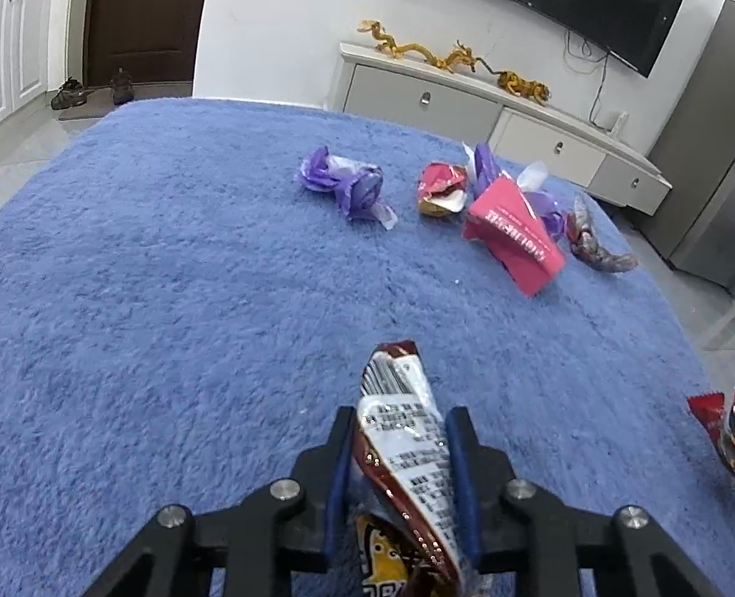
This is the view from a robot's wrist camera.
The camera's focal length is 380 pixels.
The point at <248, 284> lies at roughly 188 mm from the camera.
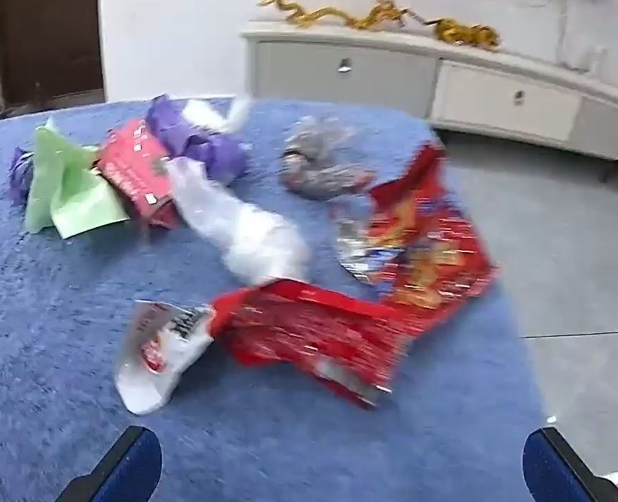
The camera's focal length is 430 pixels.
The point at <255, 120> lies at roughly 338 mm from the camera.
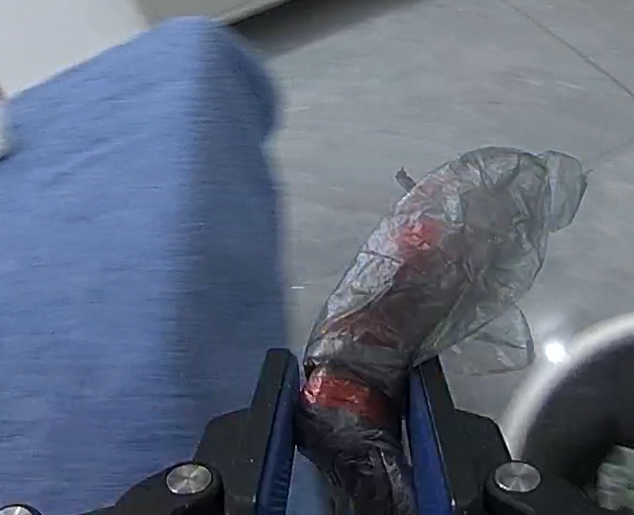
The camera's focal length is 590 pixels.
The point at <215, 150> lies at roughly 352 mm from the camera.
